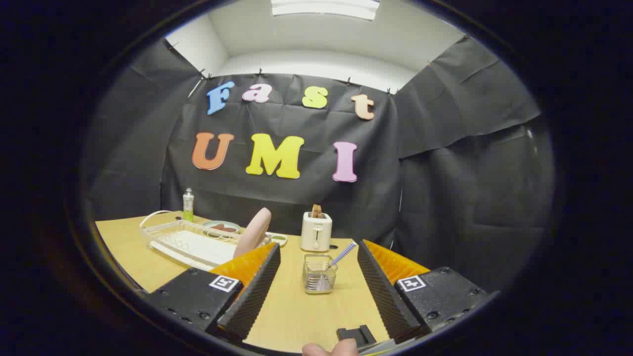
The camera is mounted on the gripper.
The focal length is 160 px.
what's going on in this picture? a gripper with two dark jaws is over a wooden table holding a white toaster, a clear container, a white rack and a bottle, with colorful letters spelling "fast umi" on a black backdrop behind.
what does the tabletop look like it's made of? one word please wood
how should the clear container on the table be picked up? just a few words gently, keeping it upright
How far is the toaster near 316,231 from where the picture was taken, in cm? The depth is 61.6 centimeters.
